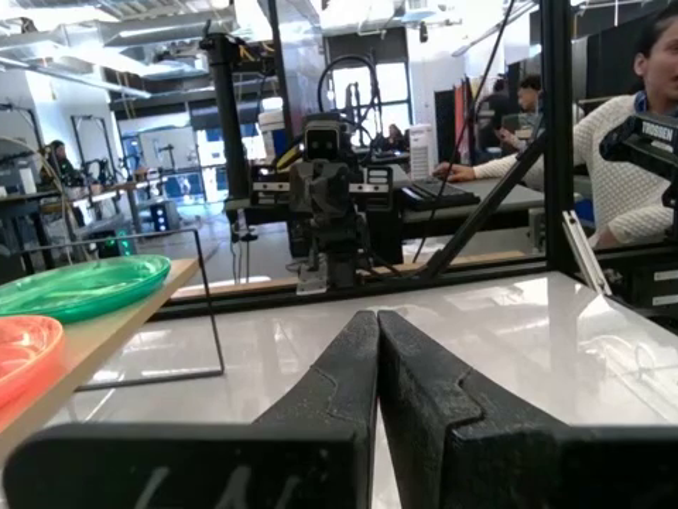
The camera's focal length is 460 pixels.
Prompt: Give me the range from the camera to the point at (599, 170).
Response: It's roughly 1.22 m from the lens.

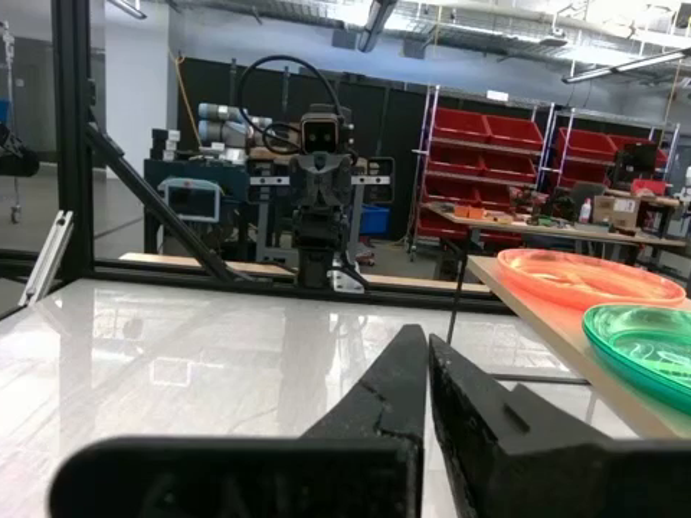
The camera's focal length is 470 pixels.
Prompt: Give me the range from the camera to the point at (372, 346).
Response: It's roughly 0.59 m from the lens.

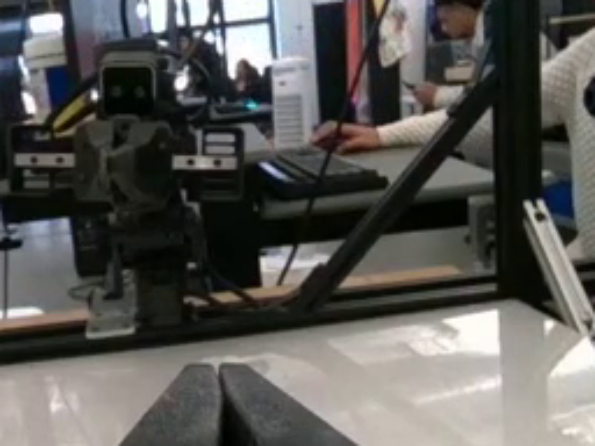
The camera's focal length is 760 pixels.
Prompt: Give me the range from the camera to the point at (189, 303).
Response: It's roughly 0.76 m from the lens.

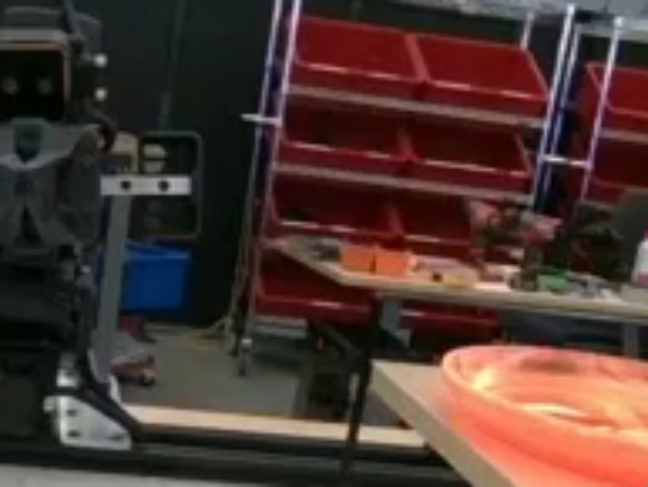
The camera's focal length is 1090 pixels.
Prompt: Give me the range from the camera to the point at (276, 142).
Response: It's roughly 4.15 m from the lens.

